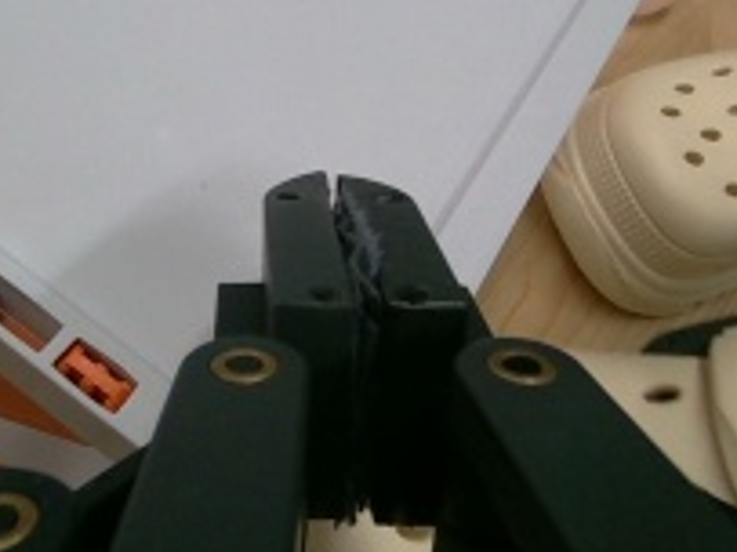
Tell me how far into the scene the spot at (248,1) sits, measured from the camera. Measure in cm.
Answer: I'd estimate 13.3 cm.
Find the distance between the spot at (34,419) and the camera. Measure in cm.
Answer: Close to 12.0 cm.
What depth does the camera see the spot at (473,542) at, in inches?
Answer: It's roughly 3.1 in from the lens.
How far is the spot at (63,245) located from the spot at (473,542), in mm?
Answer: They're about 64 mm apart.
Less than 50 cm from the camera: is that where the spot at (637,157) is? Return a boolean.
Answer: true
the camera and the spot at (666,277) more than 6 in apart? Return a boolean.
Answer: true
